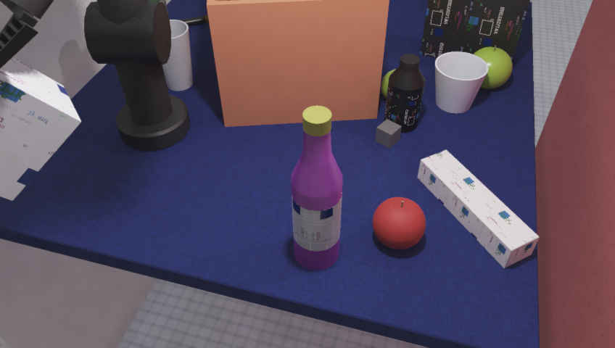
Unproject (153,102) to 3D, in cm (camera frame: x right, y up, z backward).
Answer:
(-23.9, 11.1, -82.3)

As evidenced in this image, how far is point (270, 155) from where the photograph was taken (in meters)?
0.847

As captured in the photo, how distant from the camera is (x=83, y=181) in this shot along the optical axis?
0.808 metres

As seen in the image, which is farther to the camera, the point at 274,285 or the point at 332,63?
the point at 332,63

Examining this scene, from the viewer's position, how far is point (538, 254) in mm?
1220

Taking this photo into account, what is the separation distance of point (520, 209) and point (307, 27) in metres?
0.406

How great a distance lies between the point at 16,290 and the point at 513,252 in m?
0.928

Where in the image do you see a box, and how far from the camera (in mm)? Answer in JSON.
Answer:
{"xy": [477, 209], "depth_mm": 710}

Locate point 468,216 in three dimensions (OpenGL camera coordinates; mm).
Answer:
(218, -58, -720)

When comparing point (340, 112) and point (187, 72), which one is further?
point (187, 72)

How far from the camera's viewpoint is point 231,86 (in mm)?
844

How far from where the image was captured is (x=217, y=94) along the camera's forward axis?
38.03 inches

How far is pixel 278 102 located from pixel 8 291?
653mm

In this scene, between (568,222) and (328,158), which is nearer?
(328,158)

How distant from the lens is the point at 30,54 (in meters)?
0.968

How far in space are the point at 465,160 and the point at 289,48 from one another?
32.6 cm

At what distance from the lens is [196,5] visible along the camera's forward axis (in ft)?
3.983

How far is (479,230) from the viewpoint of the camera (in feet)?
2.319
